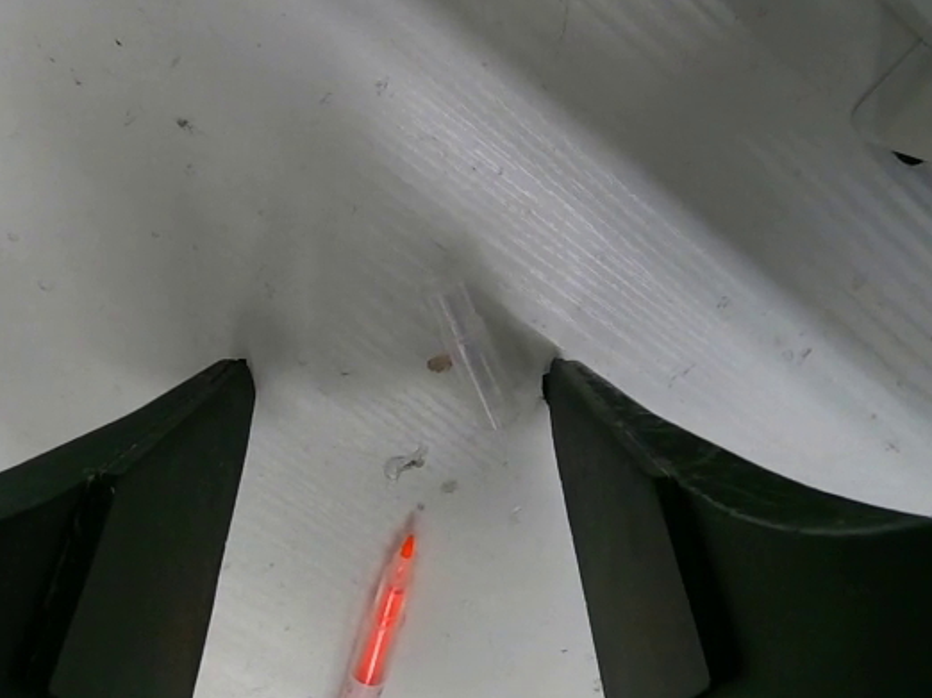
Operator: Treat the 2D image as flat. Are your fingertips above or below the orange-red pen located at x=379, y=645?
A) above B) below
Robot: A) above
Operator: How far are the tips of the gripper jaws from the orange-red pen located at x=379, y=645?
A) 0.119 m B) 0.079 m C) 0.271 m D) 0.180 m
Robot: B) 0.079 m
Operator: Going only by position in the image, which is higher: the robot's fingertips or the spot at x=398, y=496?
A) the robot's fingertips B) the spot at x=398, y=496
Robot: A) the robot's fingertips
